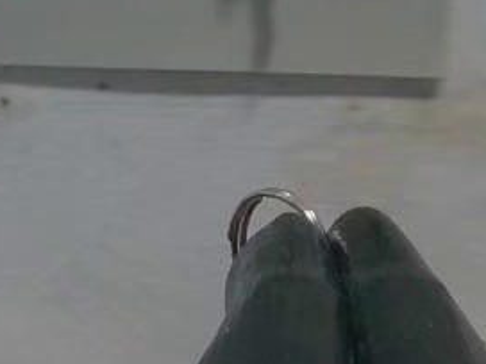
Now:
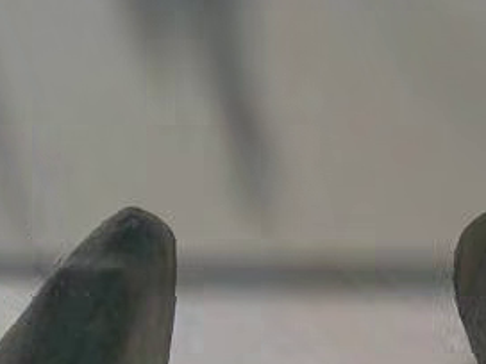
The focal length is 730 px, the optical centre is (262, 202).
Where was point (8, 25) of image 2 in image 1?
out of view
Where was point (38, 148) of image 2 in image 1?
out of view
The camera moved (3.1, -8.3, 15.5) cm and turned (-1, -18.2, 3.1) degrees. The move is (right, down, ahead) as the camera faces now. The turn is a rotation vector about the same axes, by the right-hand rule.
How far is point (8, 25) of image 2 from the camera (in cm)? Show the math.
Same point in image 1: out of view, so can't triangulate
Depth by eye ≈ 16.2 cm
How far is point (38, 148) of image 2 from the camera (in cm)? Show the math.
Same point in image 1: out of view, so can't triangulate
Depth by eye ≈ 17.7 cm
